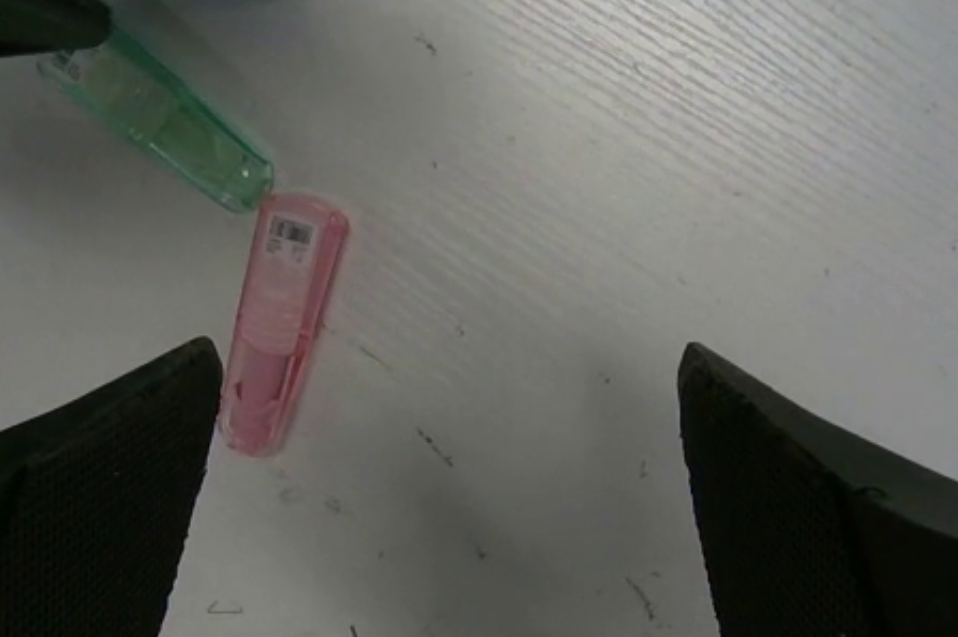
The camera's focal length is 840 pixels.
breadth of the pink capsule: 2.6 centimeters
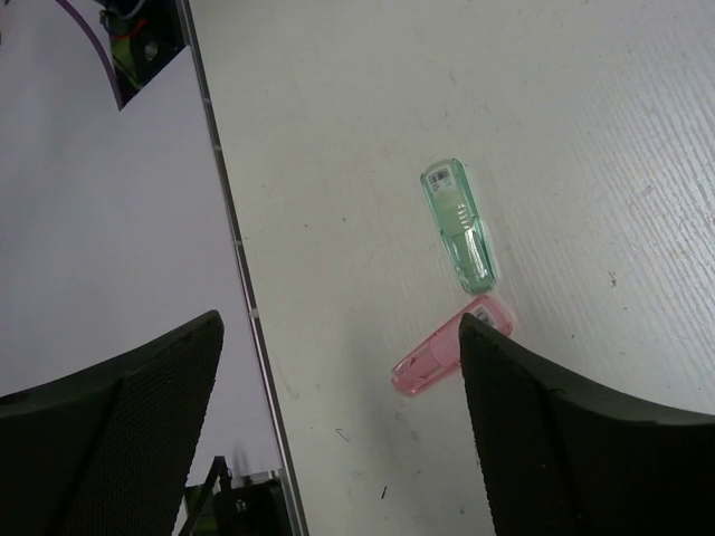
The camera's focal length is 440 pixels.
breadth of the green capsule at (x=458, y=223): 2.5 centimeters
